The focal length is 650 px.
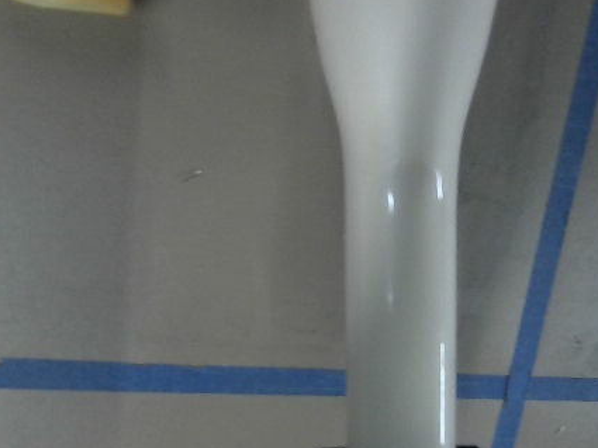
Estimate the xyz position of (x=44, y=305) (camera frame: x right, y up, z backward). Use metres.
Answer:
(-0.074, -0.024, -0.195)

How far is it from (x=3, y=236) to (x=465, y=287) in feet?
0.474

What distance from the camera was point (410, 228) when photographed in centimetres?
12.3

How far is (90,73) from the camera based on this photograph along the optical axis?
18.3 centimetres

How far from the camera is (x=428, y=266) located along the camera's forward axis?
0.408 ft

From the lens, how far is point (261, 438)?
8.65 inches

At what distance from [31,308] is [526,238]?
6.30 inches

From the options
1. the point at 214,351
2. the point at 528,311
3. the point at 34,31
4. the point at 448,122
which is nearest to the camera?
the point at 448,122

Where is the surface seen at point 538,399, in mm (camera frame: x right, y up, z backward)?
(91, -67, -239)

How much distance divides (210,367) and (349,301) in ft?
0.309

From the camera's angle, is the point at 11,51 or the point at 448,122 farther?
the point at 11,51

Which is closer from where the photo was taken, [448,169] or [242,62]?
[448,169]

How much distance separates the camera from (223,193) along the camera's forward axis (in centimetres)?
19.7

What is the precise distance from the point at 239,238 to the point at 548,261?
0.110 meters

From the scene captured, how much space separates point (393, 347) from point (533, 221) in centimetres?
11.7

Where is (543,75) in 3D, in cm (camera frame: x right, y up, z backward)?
(8.0, 4.9, -20.8)

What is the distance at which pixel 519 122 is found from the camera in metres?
0.211

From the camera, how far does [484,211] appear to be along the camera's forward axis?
21.6cm

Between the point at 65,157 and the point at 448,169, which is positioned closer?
the point at 448,169

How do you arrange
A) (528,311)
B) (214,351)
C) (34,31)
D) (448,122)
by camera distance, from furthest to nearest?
(528,311), (214,351), (34,31), (448,122)

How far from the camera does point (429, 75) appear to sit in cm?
11.9

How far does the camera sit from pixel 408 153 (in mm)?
121

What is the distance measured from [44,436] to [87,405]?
0.053 feet
